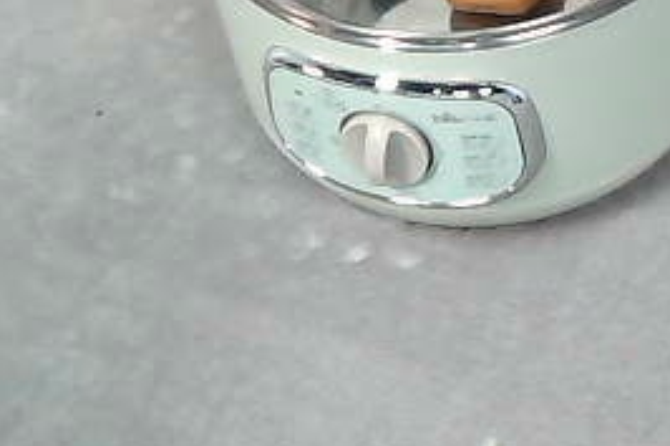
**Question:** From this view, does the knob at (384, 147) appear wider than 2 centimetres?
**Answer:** Yes

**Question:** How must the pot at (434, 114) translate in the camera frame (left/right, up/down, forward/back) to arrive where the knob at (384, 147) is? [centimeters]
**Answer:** 2.1 centimetres to the left, 1.2 centimetres down, 1.2 centimetres forward

